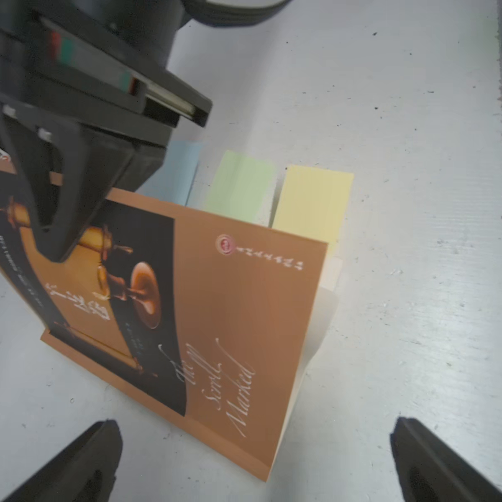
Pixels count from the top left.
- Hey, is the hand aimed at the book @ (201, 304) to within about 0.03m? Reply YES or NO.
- YES.
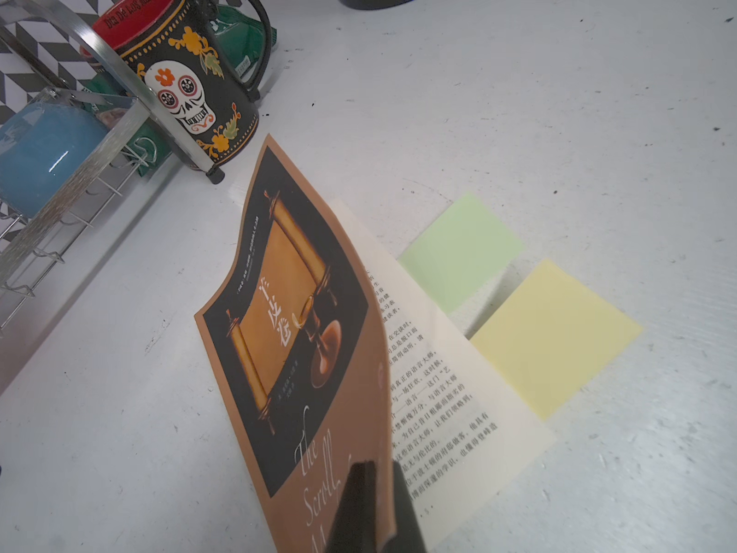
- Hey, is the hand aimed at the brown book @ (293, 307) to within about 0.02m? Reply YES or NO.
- NO.
